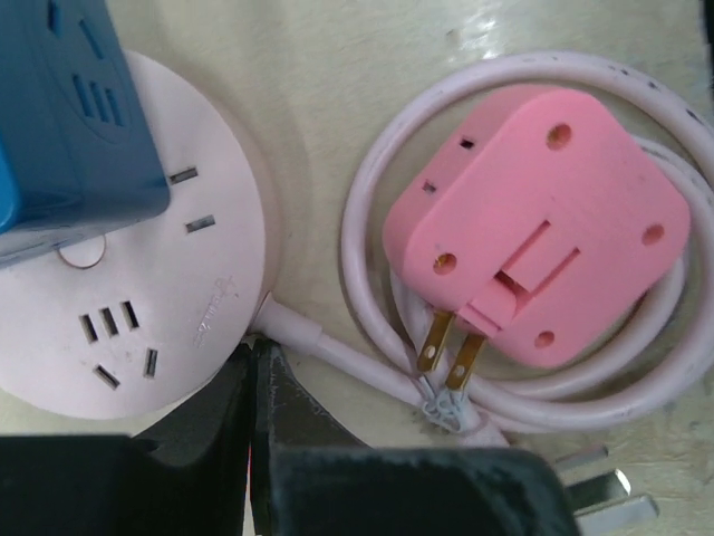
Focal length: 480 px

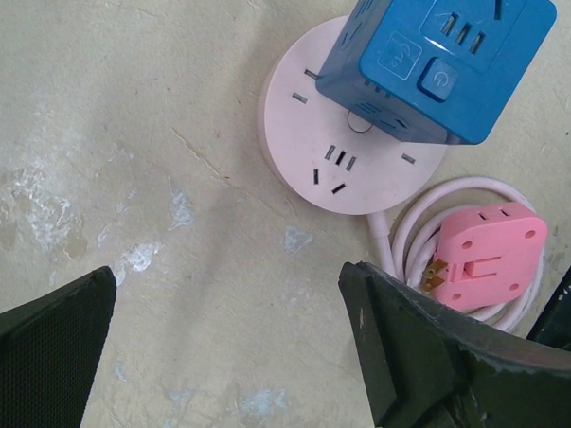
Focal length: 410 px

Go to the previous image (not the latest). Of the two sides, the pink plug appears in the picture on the right.
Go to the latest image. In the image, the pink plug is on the right.
